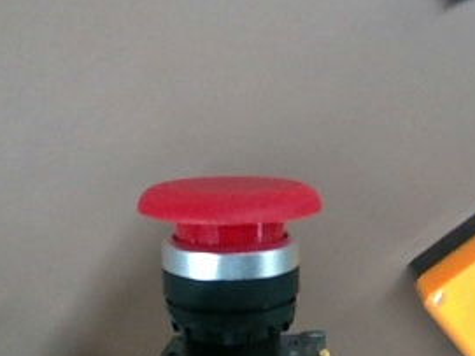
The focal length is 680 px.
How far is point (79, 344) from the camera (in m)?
0.50
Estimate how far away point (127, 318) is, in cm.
49.5
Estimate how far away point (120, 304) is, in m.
0.49
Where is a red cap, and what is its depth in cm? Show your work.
Pixel: (221, 213)
Opposite edges: (144, 214), (312, 214)
Apparent size = 312 - 144 = 168 px
Physical size: about 3.6 cm
Distance = focal length * physical size / apparent size = 680 * 3.6 / 168 = 14.6 cm
